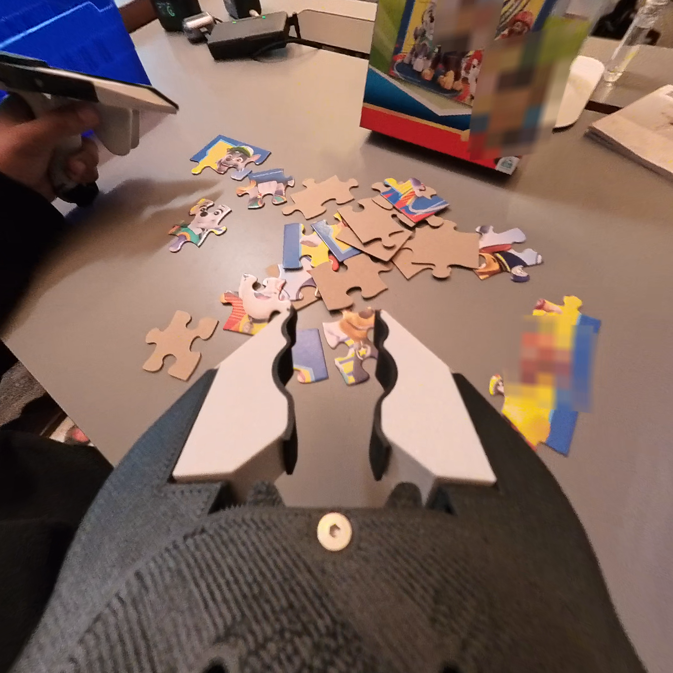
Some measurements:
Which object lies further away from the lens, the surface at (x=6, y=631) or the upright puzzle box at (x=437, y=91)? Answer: the upright puzzle box at (x=437, y=91)
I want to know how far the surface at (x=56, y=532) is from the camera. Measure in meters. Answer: 0.195 m
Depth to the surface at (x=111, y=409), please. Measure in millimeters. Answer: 226 mm
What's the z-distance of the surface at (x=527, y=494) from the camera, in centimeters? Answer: 5.9 cm
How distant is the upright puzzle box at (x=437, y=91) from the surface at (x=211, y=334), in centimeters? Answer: 31.7 cm
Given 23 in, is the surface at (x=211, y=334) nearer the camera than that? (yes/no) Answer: yes
